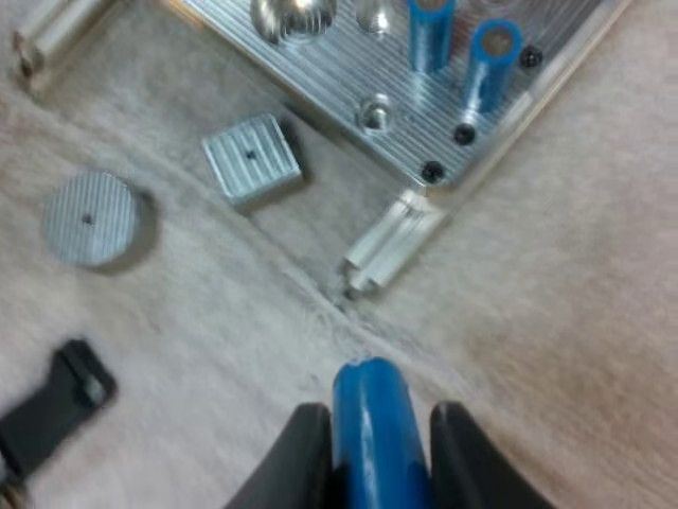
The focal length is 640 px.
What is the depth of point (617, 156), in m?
0.336
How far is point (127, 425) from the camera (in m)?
0.335
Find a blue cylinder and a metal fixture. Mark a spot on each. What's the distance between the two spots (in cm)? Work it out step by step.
Blue cylinder: pixel (498, 39), depth ~ 24.4 cm
Metal fixture: pixel (255, 167), depth ~ 32.4 cm
Gap across the image ~ 10.8 cm
Depth gap = 32.4 - 24.4 = 8.0 cm
Straight-line distance = sqrt(gap across the image**2 + depth gap**2) = sqrt(10.8**2 + 8.0**2) = 13.4 cm
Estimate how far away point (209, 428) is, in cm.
33.2
